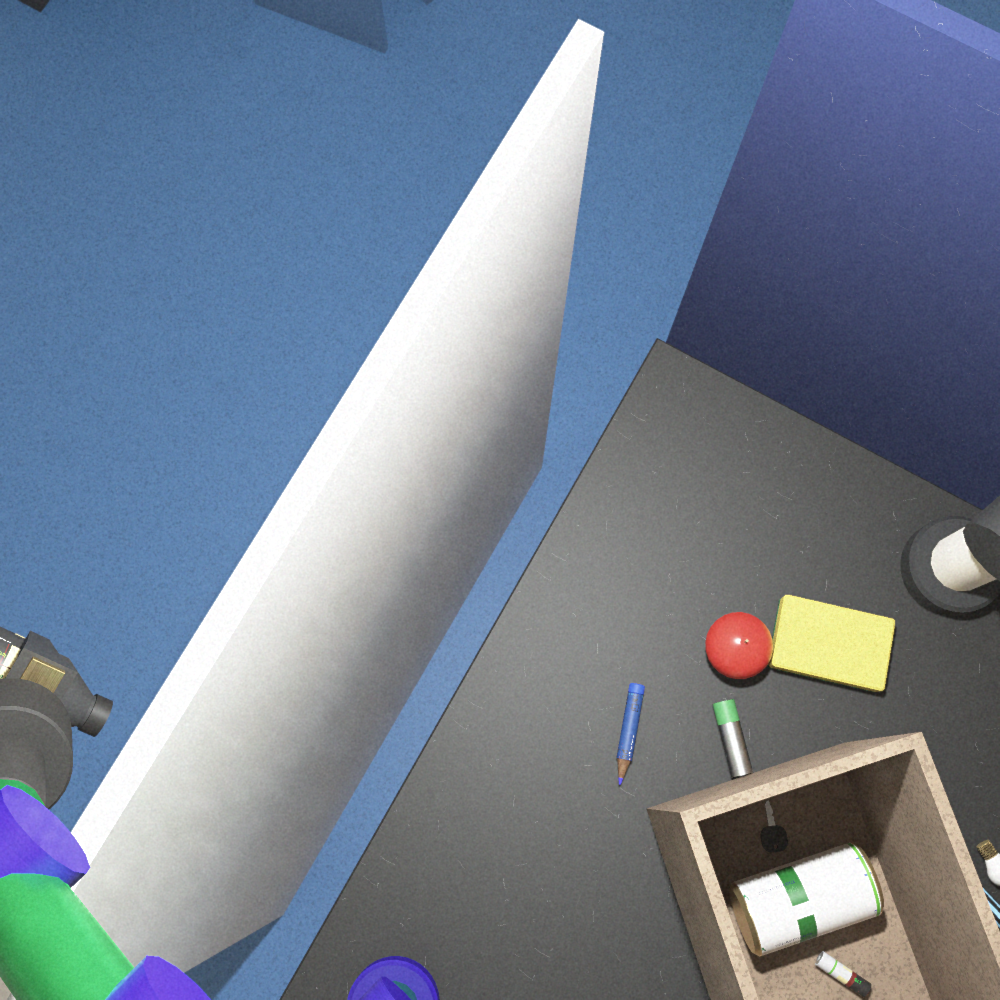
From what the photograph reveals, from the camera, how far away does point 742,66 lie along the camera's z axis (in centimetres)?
221.2

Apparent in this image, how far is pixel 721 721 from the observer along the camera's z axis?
1.175 metres

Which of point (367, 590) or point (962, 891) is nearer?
point (962, 891)

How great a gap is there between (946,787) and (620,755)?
1.017 ft

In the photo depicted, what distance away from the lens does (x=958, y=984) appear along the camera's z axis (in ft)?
3.417

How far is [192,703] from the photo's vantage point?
77.3 cm

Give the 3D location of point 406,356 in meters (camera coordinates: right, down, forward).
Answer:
(-0.062, -0.095, 0.825)

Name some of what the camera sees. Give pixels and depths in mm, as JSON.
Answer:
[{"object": "can", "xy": [806, 898], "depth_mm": 1090}, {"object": "battery", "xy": [843, 974], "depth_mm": 1124}]

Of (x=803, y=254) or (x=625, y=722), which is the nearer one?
(x=625, y=722)

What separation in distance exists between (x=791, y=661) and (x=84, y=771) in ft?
3.990

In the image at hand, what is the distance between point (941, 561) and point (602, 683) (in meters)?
0.337

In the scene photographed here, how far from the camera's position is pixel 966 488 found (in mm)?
1568

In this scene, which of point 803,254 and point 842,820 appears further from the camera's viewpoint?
point 803,254

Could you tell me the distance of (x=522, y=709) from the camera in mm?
1194

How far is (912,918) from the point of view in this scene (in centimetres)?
111.2

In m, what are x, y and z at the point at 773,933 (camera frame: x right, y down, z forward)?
(0.238, 0.377, 1.086)

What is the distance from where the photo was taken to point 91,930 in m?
0.592

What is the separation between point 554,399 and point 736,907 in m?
1.094
